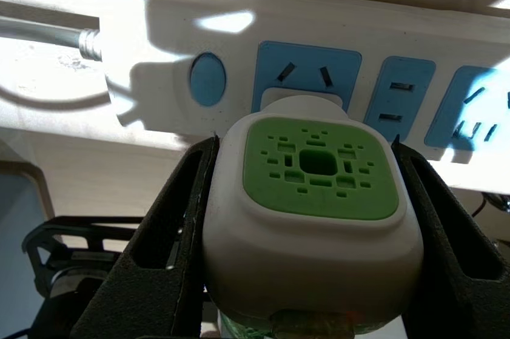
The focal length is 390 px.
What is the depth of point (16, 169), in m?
1.160
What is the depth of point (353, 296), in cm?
7.9
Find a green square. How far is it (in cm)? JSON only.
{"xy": [318, 174], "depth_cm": 9.5}
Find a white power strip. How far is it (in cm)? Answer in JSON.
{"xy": [453, 78], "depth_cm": 14.4}
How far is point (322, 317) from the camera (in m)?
0.081
